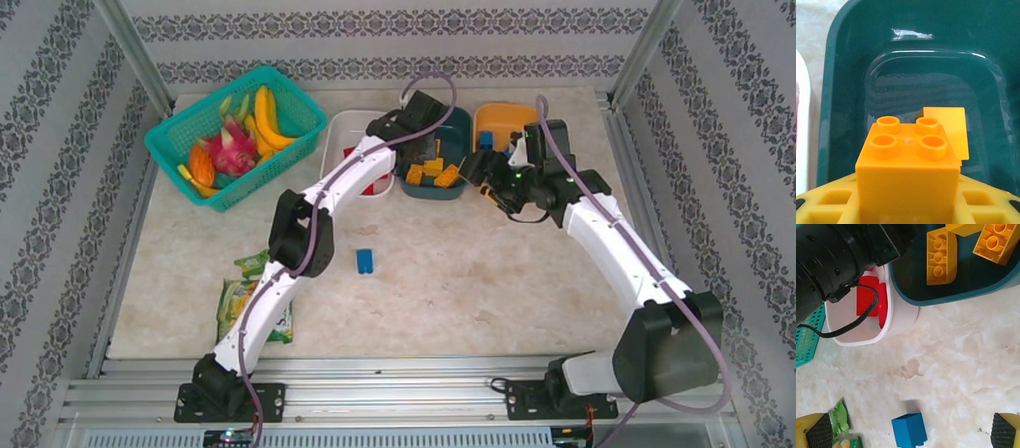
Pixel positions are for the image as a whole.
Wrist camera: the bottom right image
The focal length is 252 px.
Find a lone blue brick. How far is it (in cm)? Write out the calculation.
Pixel: (909, 430)
Opposite edges: (894, 435), (924, 428)
Apparent size = √((924 − 894)² + (435 − 428)²) = 31 px
Real size ≈ 4.4 cm
Distance from the camera = focal length × real size ÷ apparent size = 252 × 4.4 ÷ 31 = 35.8 cm
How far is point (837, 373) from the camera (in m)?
0.524
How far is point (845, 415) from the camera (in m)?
0.498
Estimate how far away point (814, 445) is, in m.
0.078
